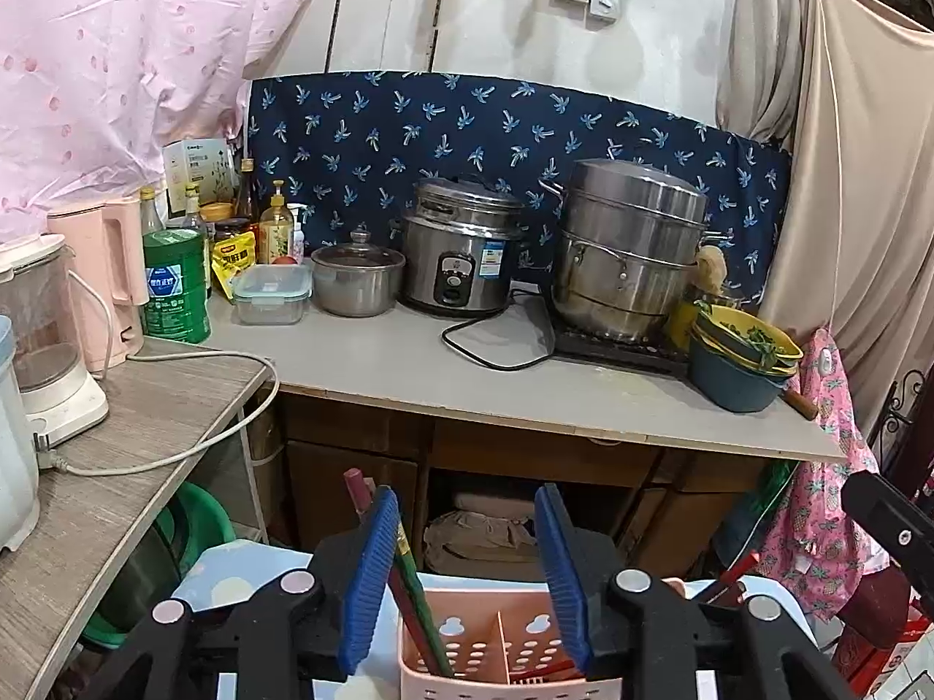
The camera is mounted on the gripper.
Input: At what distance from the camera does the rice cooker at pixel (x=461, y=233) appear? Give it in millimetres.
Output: I'd say 815 millimetres.
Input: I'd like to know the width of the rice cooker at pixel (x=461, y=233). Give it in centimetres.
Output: Close to 22.4 centimetres.
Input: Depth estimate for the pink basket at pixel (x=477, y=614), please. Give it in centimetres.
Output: 25.6 centimetres, roughly.
